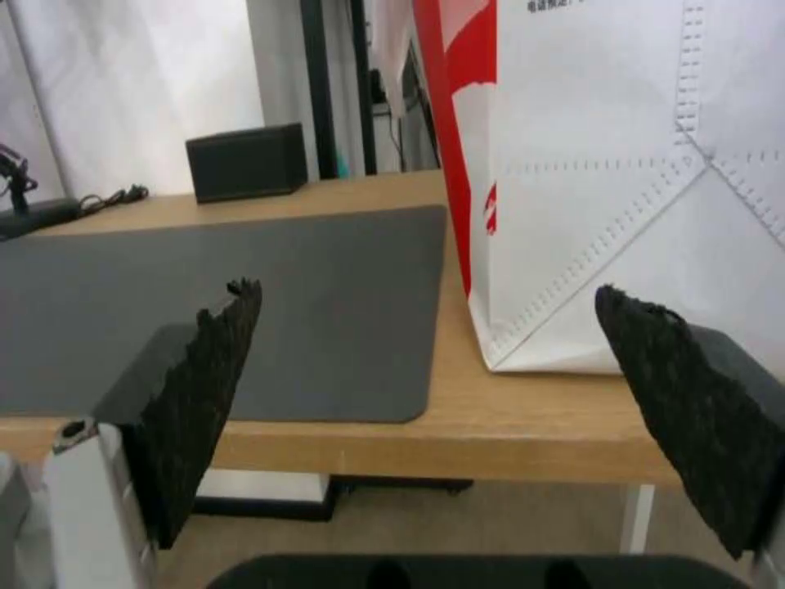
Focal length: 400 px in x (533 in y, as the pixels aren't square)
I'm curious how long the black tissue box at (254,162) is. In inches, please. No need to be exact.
It's about 9 in long.
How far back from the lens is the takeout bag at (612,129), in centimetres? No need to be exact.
I'd estimate 20 cm.
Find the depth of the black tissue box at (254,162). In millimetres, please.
Close to 780 mm.
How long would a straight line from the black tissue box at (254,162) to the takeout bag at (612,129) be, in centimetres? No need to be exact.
Roughly 71 cm in a straight line.
